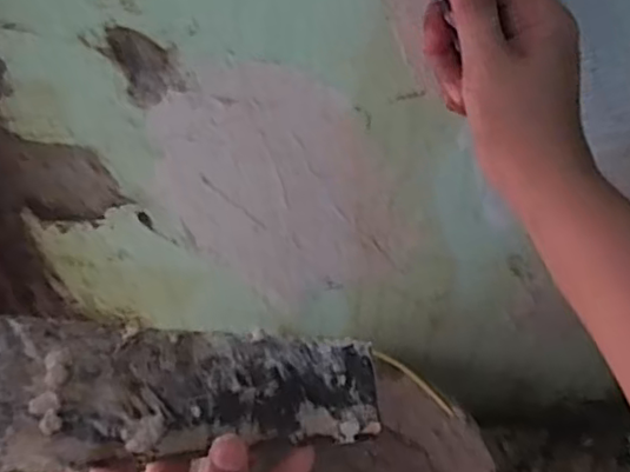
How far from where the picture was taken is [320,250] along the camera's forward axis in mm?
659

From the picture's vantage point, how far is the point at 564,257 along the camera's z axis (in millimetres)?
379

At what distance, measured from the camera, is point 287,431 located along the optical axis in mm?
362

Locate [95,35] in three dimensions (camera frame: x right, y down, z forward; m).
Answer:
(-0.144, -0.132, 0.481)

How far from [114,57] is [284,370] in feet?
0.823

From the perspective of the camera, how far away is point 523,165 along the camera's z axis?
0.373m

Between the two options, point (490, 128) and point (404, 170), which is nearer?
point (490, 128)

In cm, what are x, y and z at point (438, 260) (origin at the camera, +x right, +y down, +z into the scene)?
(11.0, 2.2, 65.5)

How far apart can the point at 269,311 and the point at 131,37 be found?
359 millimetres

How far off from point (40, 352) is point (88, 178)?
0.261 m

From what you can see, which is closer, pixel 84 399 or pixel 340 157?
pixel 84 399

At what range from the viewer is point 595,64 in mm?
458

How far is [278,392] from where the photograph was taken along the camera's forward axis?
1.218ft

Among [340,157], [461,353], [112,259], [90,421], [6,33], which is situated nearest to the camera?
[90,421]

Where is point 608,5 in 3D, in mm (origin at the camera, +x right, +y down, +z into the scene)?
(171, -134, 423)

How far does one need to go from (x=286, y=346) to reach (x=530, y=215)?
0.144m

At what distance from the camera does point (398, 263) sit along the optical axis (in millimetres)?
662

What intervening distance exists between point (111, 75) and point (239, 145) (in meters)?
0.106

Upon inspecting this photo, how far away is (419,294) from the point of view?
27.87 inches

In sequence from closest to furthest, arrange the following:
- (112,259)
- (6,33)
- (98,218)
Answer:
(6,33)
(98,218)
(112,259)

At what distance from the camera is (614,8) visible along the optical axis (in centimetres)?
42.5

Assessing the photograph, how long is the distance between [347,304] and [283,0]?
362 millimetres

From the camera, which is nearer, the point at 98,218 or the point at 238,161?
the point at 238,161
